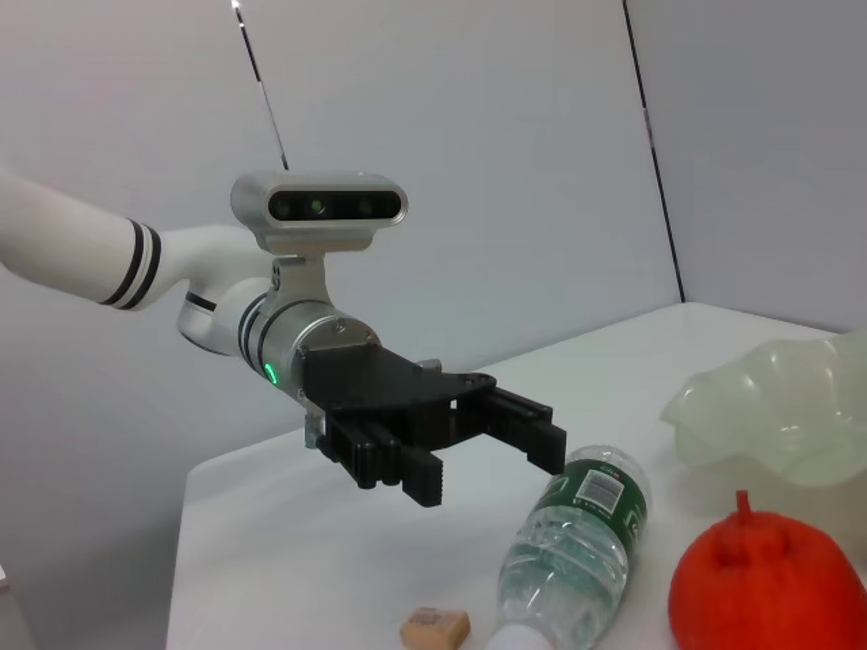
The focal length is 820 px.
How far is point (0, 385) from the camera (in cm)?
82.6
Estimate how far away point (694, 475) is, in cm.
55.7
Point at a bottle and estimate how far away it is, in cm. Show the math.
Position in the image: (564, 572)
Opposite edges: (516, 537), (628, 574)
Apparent size = √((628 − 516)² + (574 − 537)²) = 118 px
Physical size ≈ 5.9 cm
Depth = focal length × physical size / apparent size = 820 × 5.9 / 118 = 41.0 cm
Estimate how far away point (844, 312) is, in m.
0.73
